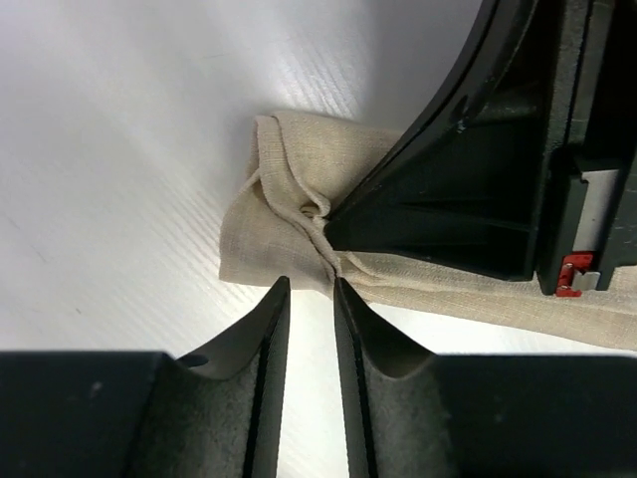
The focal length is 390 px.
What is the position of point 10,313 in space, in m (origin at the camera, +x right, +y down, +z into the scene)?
(-0.146, 0.034, 0.183)

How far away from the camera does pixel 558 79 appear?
92mm

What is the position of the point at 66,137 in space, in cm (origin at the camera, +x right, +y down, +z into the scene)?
(-10.3, -4.2, 15.7)

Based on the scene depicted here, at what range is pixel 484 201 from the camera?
13.3cm

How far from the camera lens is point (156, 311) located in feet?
0.635

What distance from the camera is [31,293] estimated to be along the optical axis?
0.592ft

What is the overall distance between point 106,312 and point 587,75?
208 millimetres

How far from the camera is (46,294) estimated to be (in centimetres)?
18.2

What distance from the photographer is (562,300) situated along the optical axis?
20.2 cm

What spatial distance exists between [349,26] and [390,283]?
11.3 cm

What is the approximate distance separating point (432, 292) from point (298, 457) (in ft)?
0.468

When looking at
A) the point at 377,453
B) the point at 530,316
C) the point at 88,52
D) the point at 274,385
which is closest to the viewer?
the point at 377,453

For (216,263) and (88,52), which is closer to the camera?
(88,52)

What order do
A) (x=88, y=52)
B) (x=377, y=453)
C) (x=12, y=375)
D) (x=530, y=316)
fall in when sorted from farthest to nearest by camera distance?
(x=530, y=316)
(x=88, y=52)
(x=377, y=453)
(x=12, y=375)

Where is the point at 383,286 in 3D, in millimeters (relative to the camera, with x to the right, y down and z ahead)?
(31, 22, 190)

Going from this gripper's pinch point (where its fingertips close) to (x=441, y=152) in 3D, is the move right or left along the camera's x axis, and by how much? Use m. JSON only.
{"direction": "right", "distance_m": 0.042}

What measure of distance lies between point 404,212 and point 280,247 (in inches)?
2.25

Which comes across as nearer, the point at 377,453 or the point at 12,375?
the point at 12,375

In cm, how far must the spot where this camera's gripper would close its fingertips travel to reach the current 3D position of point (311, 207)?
3.8

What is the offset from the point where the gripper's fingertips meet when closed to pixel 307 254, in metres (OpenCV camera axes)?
(-0.002, -0.012, 0.023)

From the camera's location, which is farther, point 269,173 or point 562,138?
point 269,173

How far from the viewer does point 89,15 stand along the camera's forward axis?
14.3 cm

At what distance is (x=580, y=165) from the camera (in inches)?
3.92

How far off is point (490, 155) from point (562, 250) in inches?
1.40

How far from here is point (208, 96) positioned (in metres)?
0.159

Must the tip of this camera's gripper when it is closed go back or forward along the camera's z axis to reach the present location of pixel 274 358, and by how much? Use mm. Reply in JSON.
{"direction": "back", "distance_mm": 61}

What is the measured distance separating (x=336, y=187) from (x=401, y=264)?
0.154 ft
